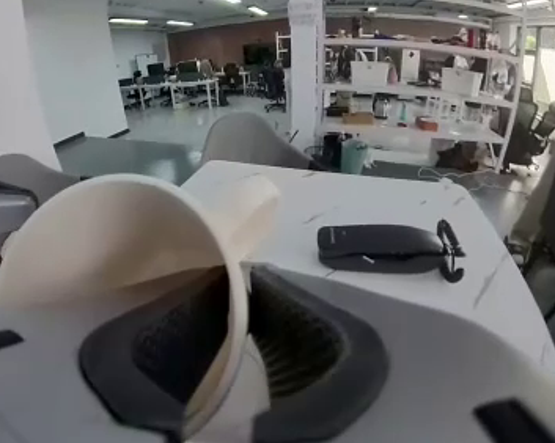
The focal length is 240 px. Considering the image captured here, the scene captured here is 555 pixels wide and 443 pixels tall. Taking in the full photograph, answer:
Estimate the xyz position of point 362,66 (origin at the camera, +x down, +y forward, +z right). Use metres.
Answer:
(-1.306, 1.771, 0.806)

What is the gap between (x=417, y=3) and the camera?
1459 millimetres

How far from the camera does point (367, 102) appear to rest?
260.1 cm

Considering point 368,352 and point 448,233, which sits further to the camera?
point 448,233

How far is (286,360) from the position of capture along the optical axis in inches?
3.74

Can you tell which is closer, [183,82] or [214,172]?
[214,172]

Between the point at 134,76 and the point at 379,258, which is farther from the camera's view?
the point at 134,76

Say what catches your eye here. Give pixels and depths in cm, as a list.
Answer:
- rim wall (236, 307): 9.3 cm

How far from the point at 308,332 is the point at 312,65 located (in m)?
2.207

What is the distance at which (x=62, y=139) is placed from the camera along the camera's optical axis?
9.021 feet

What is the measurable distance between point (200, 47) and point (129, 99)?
2534mm

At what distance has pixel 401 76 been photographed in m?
5.301

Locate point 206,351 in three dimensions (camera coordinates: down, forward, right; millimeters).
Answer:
(55, 95, -27)

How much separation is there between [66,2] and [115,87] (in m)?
1.826

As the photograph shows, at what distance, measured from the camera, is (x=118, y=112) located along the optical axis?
3635 millimetres

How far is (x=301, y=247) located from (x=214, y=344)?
32.3 cm

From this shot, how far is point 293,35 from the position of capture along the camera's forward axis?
1635 millimetres

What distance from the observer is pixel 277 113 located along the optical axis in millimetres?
4780
